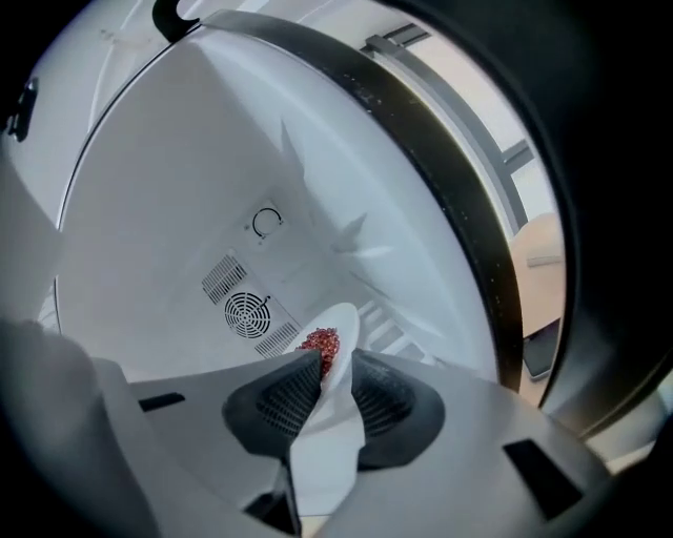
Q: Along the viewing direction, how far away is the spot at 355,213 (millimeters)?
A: Around 51 millimeters.
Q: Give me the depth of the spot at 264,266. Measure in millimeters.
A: Around 233 millimeters.
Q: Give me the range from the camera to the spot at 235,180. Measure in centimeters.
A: Around 16.8 centimeters.
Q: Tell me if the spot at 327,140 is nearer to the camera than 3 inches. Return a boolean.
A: True
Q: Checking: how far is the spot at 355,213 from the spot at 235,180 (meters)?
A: Around 0.205 meters.
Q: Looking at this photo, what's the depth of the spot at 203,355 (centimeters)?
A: Around 24.2 centimeters.
